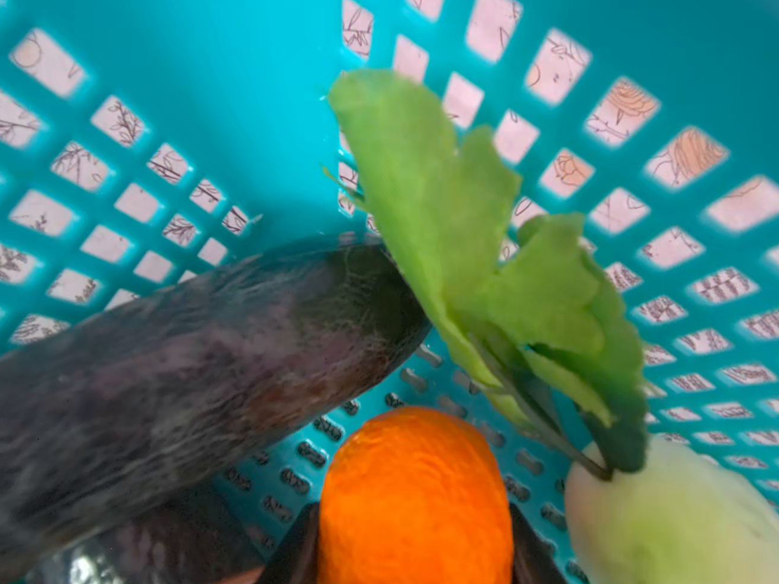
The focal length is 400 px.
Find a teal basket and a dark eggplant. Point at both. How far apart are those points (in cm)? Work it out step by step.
Teal basket: pixel (94, 134), depth ≈ 7.6 cm
Dark eggplant: pixel (62, 439), depth ≈ 6.5 cm
Difference across the image ≈ 5.0 cm
Depth difference = 7.6 - 6.5 = 1.1 cm
Total distance = √(difference across the image² + depth difference²) = √(5.0² + 1.1²) = 5.1 cm
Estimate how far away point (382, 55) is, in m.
0.070
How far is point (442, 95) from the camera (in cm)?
7.0
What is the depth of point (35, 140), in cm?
6.9
